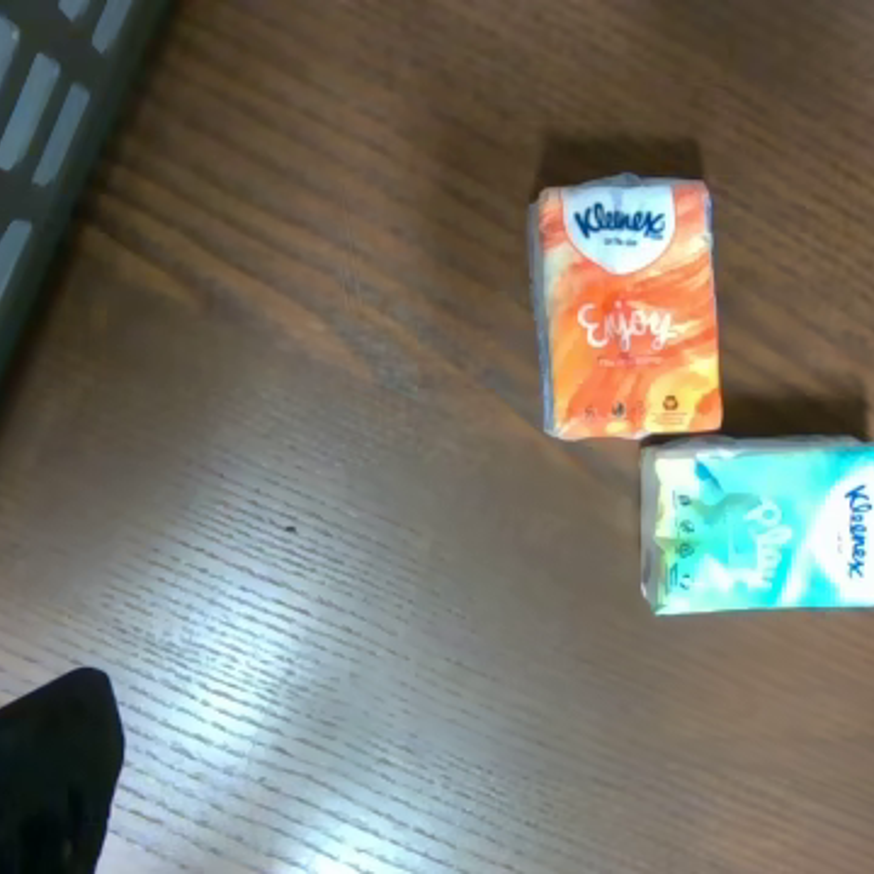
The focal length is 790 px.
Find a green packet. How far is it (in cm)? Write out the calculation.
Position in the image: (763, 508)
Edges: (764, 440), (764, 608)
Apparent span = 608 − 440 = 168 px
Physical span ≈ 5.1 cm
Distance = focal length × physical span ÷ apparent span = 790 × 5.1 ÷ 168 = 24.0 cm
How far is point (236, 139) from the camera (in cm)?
24.4
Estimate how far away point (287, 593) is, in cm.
25.9
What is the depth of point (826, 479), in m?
0.238
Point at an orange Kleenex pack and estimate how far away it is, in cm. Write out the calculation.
Position in the image: (622, 229)
Edges: (617, 178), (633, 438)
Apparent span = √((633 − 617)² + (438 − 178)²) = 260 px
Physical span ≈ 7.6 cm
Distance = focal length × physical span ÷ apparent span = 790 × 7.6 ÷ 260 = 23.1 cm
